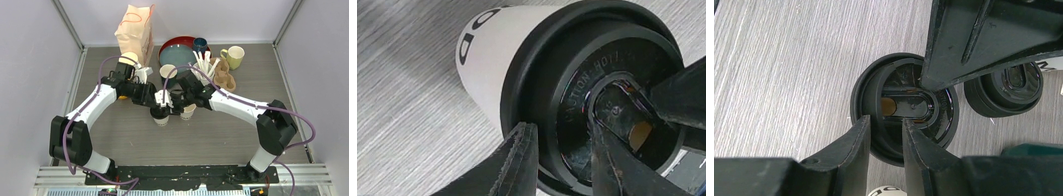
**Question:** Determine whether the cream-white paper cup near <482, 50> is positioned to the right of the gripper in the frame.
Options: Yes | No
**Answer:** No

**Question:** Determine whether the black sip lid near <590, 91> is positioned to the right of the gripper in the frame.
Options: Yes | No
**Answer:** Yes

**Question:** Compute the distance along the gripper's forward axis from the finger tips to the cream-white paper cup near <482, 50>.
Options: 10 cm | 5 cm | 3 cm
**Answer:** 5 cm

